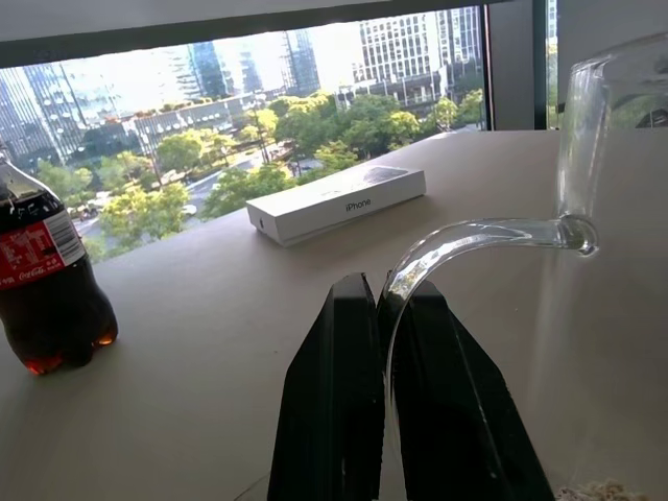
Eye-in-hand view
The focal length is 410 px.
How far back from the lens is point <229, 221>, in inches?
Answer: 19.7in
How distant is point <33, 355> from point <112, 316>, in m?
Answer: 0.048m
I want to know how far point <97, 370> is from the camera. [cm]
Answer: 25.7cm
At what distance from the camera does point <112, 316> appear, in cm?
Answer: 27.5cm
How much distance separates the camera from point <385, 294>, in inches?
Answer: 3.3in
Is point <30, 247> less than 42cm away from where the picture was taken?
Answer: Yes
